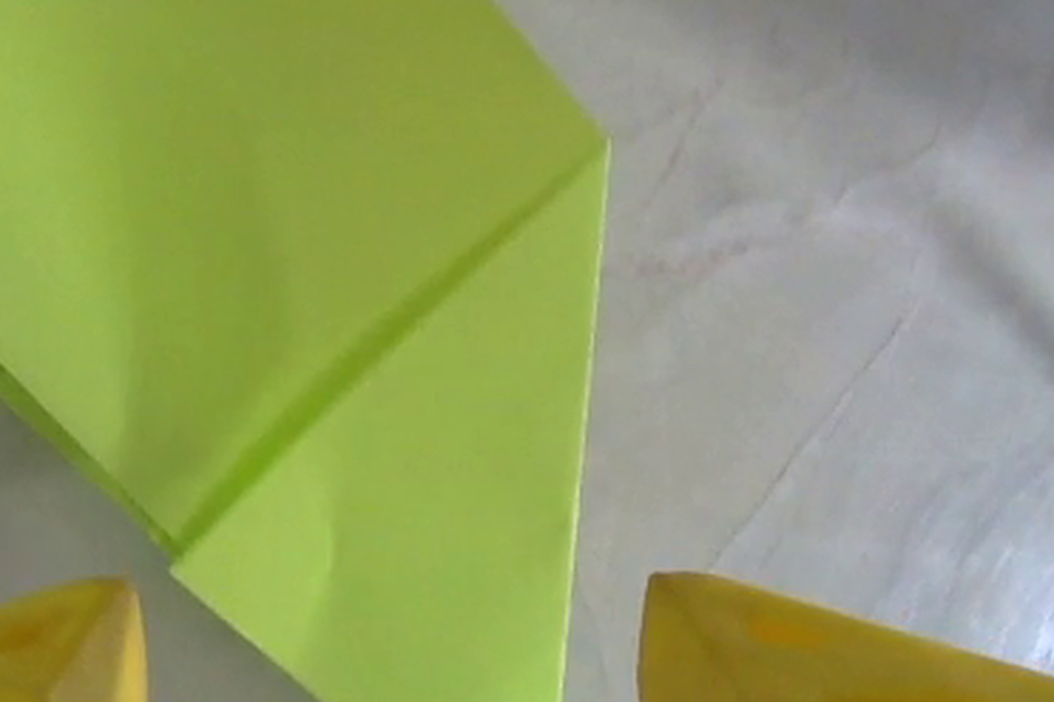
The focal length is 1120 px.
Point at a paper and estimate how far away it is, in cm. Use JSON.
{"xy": [248, 194], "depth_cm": 17.0}
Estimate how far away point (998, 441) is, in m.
0.26
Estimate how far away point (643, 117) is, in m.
0.25
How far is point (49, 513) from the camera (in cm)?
18.7
